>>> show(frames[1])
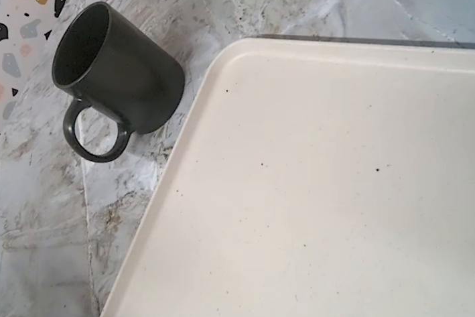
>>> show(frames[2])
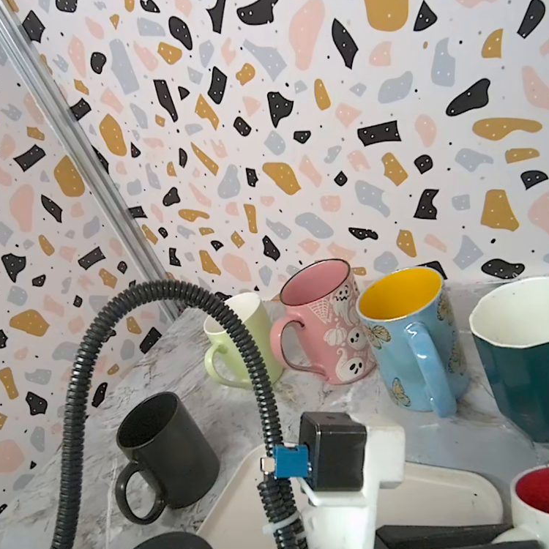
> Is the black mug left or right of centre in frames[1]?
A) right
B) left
B)
